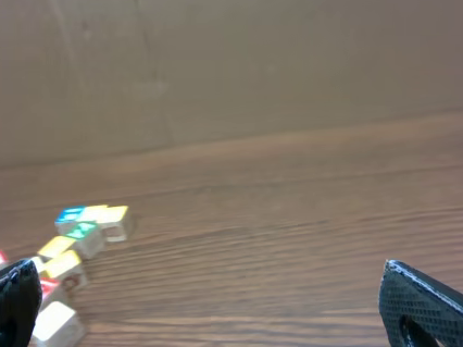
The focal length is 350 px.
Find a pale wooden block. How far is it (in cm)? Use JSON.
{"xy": [64, 267], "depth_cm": 35.9}
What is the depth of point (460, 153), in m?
0.460
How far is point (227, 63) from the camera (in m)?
0.587
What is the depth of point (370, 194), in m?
0.420
